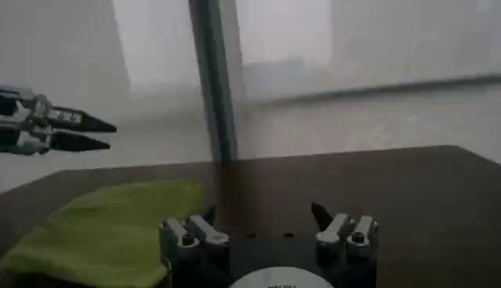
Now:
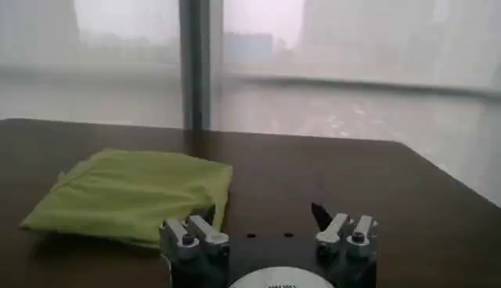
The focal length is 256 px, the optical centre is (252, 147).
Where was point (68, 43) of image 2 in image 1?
[103, 96]
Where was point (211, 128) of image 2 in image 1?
[240, 158]
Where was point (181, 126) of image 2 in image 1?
[209, 159]
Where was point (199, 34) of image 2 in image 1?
[216, 67]
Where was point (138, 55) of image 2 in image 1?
[164, 96]
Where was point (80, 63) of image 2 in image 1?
[114, 111]
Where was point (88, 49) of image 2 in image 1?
[120, 98]
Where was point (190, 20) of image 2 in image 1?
[207, 55]
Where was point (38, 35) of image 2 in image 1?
[80, 94]
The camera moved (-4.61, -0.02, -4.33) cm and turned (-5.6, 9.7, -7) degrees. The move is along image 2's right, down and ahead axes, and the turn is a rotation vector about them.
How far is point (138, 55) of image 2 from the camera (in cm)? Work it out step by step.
Same point in image 1: (164, 96)
Lens distortion: small
Corrected for the turn = (164, 96) rotated by (5.6, -9.7, 7) degrees = (118, 50)
Parallax in x = 118 - 138 = -20 px
Pixels from centre = 118 - 252 = -134 px
Depth = (focal length * move right - pixels from centre * move ahead) / parallax = (256 * (-4.61) - (-134) * (-4.33)) / (-20) = (-1180.16 - 580.22) / (-20) = -1760.38 / (-20) = 88.0 cm
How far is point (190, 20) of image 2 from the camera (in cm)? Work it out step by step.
Same point in image 1: (207, 55)
Lens distortion: small
Corrected for the turn = (207, 55) rotated by (5.6, -9.7, 7) degrees = (172, 13)
Parallax in x = 172 - 190 = -18 px
Pixels from centre = 172 - 252 = -80 px
Depth = (focal length * move right - pixels from centre * move ahead) / parallax = (256 * (-4.61) - (-80) * (-4.33)) / (-18) = (-1180.16 - 346.4) / (-18) = -1526.56 / (-18) = 84.8 cm
